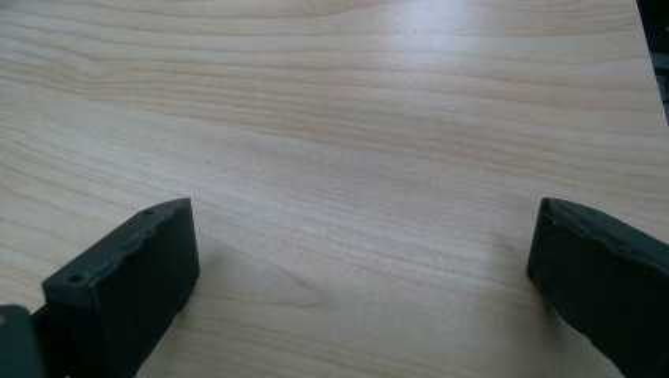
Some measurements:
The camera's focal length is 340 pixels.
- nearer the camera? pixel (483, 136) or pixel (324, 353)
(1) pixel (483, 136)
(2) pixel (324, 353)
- (2) pixel (324, 353)
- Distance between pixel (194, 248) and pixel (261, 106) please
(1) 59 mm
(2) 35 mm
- (1) 59 mm
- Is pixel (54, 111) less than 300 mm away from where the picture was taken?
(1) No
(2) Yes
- (2) Yes
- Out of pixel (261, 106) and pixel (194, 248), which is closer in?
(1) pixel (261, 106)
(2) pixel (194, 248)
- (2) pixel (194, 248)
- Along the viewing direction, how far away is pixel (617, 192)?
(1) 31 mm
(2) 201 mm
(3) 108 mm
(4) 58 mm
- (3) 108 mm
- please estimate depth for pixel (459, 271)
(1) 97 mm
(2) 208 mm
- (1) 97 mm
